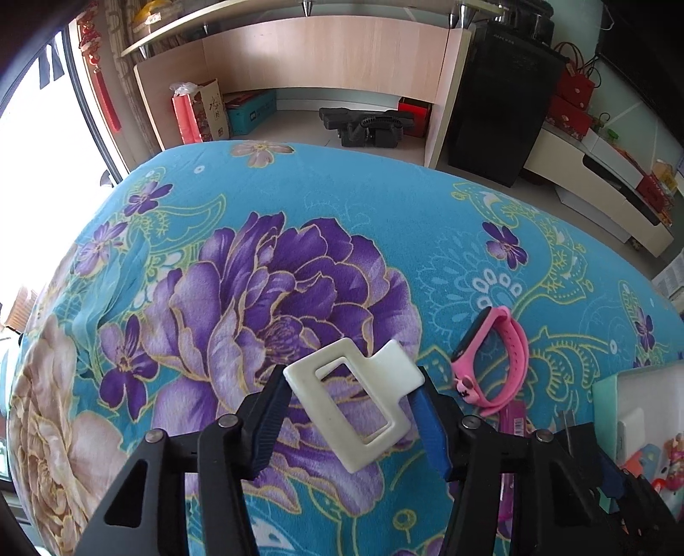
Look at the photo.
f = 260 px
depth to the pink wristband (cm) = 15.1
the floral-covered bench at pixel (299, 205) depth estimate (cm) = 20.6
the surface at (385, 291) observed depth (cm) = 17.1
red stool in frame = No
